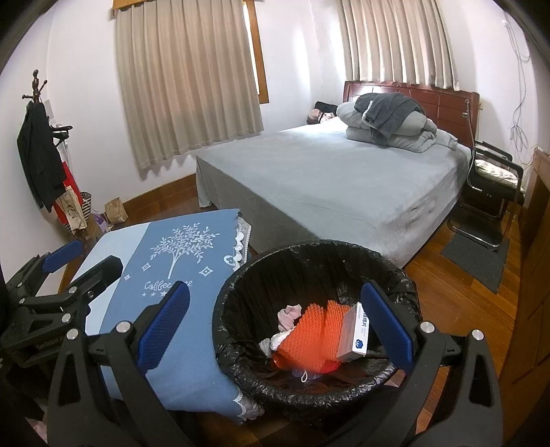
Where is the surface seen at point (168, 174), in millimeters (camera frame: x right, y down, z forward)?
(-1200, -578, 2088)

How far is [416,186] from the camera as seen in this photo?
0.738 m

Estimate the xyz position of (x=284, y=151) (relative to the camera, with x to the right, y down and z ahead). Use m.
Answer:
(0.051, -0.482, 1.309)

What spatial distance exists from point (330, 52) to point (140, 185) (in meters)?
3.040

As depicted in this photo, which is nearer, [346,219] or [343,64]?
[346,219]

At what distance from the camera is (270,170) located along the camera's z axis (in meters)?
1.031

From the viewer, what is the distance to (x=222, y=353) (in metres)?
0.249

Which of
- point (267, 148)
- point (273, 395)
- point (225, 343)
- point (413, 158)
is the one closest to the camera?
point (273, 395)

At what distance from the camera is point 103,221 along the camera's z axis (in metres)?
1.702

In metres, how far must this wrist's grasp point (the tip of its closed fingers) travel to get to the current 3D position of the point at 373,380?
0.206

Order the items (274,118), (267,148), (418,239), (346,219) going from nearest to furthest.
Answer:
(346,219)
(418,239)
(267,148)
(274,118)

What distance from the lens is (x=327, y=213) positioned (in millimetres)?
652

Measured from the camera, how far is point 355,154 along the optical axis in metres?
1.137

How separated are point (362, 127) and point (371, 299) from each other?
161.2cm

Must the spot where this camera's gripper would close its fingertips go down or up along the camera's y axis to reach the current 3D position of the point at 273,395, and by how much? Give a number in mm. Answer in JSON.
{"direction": "down", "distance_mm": 170}

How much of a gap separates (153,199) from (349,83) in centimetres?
281.9

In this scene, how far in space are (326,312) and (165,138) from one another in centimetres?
219.1

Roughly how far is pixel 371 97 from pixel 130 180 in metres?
2.403

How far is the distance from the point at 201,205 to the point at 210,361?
173.7cm

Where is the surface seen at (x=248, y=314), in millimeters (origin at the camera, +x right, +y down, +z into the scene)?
(-56, 174, 388)

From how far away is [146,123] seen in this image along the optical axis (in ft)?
5.378

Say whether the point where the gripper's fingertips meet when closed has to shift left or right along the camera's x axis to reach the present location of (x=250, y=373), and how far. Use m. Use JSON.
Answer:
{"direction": "left", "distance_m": 0.035}

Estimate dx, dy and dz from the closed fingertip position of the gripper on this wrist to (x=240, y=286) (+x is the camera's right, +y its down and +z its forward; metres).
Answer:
(-0.068, 0.077, 0.253)

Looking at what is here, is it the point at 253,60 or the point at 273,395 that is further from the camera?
the point at 253,60

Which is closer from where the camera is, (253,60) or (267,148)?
(267,148)

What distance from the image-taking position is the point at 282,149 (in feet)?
4.483

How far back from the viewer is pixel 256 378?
21.7cm
